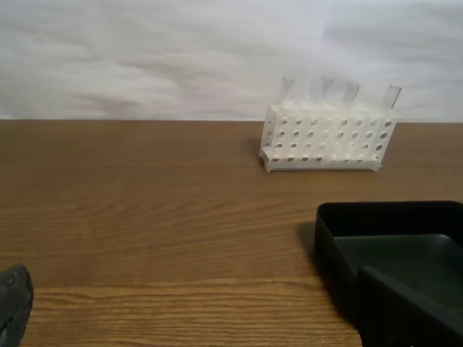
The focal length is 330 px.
### The black tray seen at column 431, row 242 is on the left or the right of the end effector?
right

### If the hand keeps moving straight where it points, how far until the fingertips are level with the black tray seen at column 431, row 242? Give it in mm. Digits only.
238

